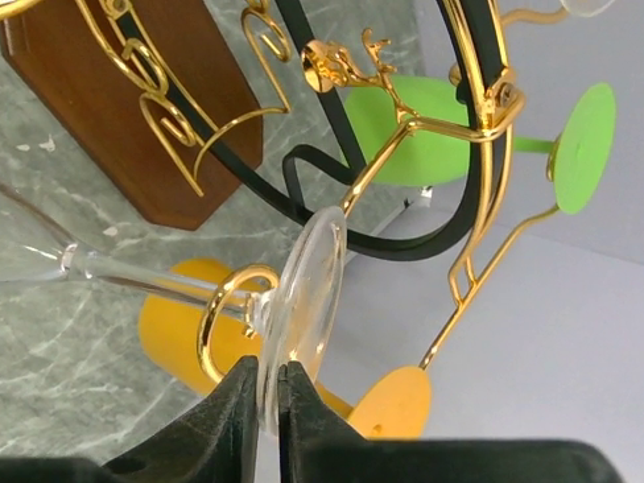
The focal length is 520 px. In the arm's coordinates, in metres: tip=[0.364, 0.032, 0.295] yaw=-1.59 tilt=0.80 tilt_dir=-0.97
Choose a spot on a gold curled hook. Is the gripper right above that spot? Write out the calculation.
Gold curled hook: at (238, 281)
Where the gripper would land: (12, 186)
Gap right in the image ~ -0.002 m
Gap up in the image ~ 0.021 m (measured in the arm's xy plane; from this camera angle, the point appears below the landing spot)
Image right, in the arm's axes = (cos(yaw), sin(yaw)) = (cos(-1.59), sin(-1.59)) = (-0.019, -1.000)
Image up, in the arm's axes = (-sin(yaw), cos(yaw)) = (1.000, -0.019)
Move = gap right * image right + gap up * image up = -0.002 * (-0.019, -1.000) + 0.021 * (1.000, -0.019) = (0.021, 0.002) m
New position = tip + move = (0.364, 0.032) + (0.021, 0.002) = (0.385, 0.034) m
Distance to move = sqrt(0.021**2 + 0.002**2) = 0.021 m
Lined up (within 0.02 m)? 0.021 >= 0.02, so no
